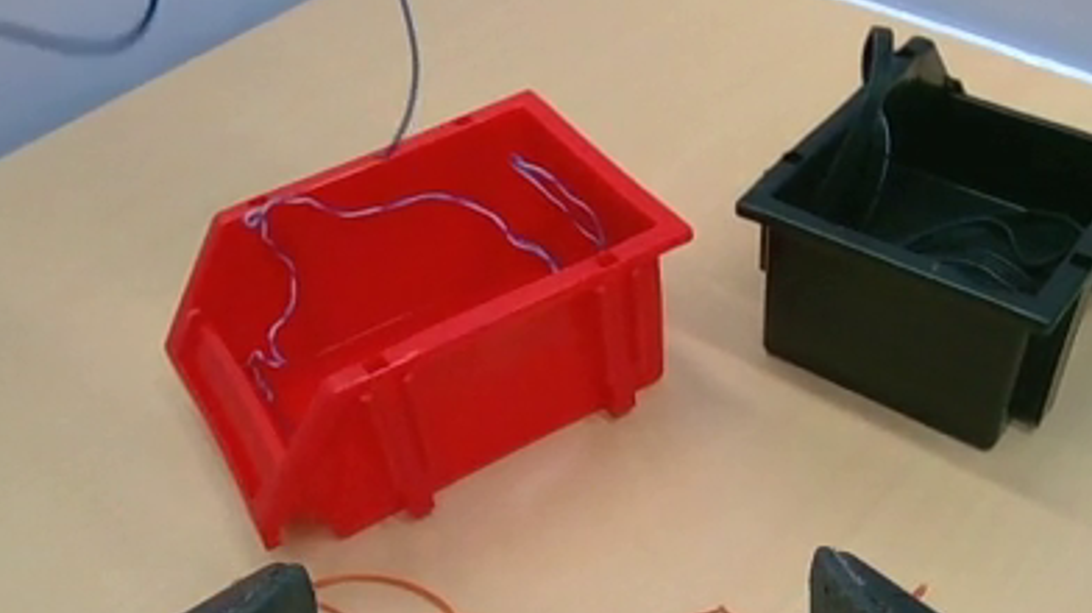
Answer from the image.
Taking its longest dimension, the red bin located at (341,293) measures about 18.6 cm.
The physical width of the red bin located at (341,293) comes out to 12.9 cm.
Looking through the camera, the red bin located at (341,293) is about 45.7 cm away.
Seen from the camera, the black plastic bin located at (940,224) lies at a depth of 50.0 cm.
